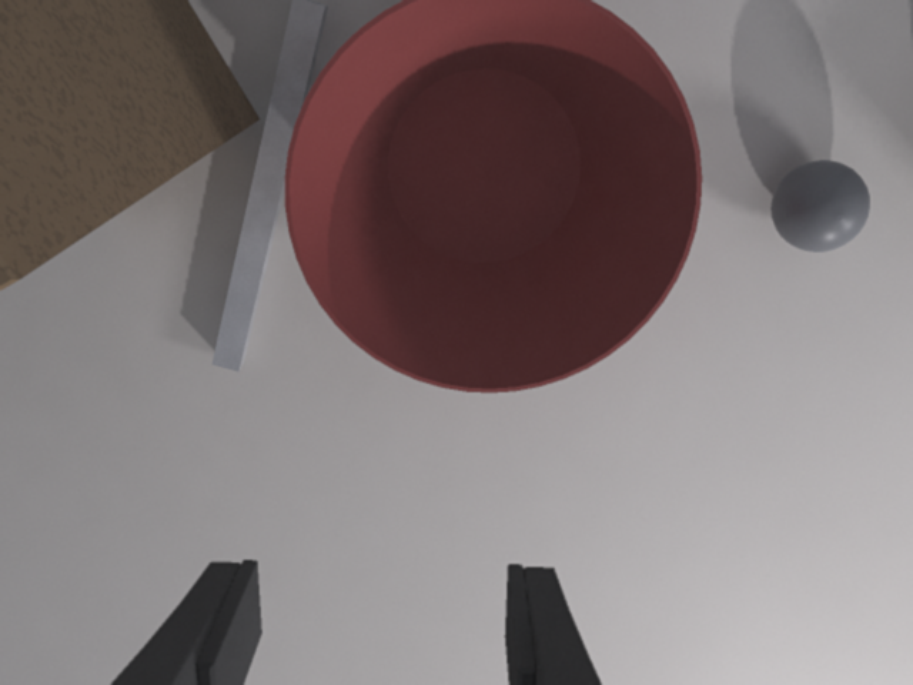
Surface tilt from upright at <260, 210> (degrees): 90°
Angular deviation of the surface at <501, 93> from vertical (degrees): 90°
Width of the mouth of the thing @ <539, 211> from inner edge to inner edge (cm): 14.8 cm
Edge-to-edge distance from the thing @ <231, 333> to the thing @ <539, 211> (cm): 3.1 cm
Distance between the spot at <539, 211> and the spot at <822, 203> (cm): 11.8 cm
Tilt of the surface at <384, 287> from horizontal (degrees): 64°
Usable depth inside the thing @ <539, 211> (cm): 6.8 cm
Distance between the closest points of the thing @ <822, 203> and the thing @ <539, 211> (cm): 6.6 cm
